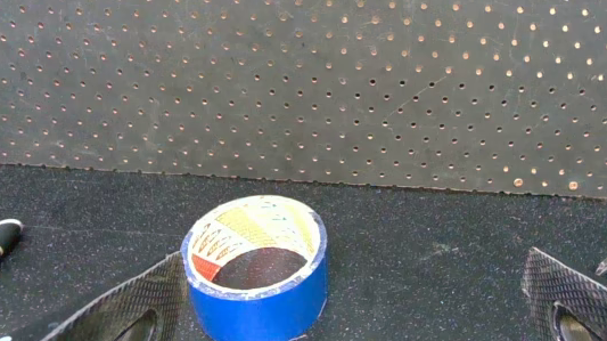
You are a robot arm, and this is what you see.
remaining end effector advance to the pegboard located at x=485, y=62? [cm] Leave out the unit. 23.3
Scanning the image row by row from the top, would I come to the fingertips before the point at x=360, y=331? yes
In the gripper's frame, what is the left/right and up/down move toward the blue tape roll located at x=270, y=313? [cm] 5.0 to the left; 11.2 down
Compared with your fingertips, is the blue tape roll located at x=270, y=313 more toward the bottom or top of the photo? bottom
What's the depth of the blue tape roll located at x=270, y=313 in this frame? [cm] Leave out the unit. 21.1
